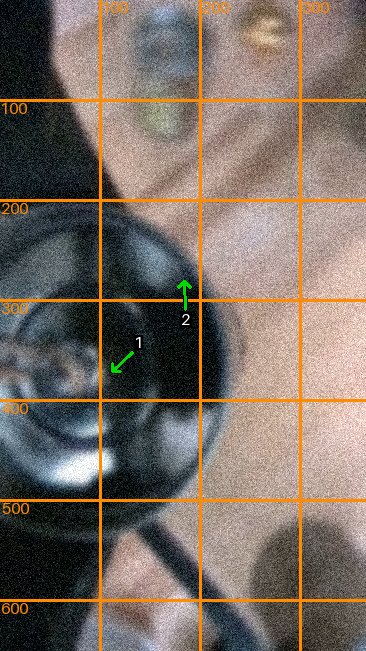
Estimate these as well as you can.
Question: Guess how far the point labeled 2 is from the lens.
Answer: 7.9 cm

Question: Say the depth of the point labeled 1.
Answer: 8.3 cm

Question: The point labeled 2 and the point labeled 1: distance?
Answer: 2.9 cm

